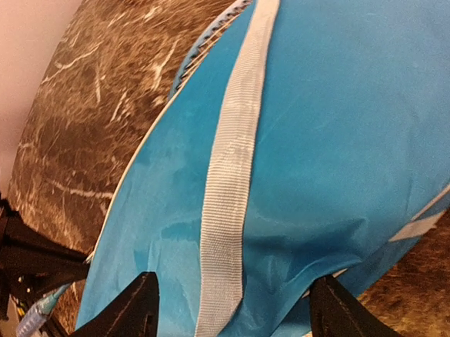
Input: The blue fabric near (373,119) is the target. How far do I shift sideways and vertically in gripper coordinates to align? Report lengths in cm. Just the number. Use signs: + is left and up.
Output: -8.3, 4.4
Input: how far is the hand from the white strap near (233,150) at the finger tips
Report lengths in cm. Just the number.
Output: 9.9
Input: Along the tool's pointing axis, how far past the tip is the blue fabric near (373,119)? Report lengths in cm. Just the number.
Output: 7.6
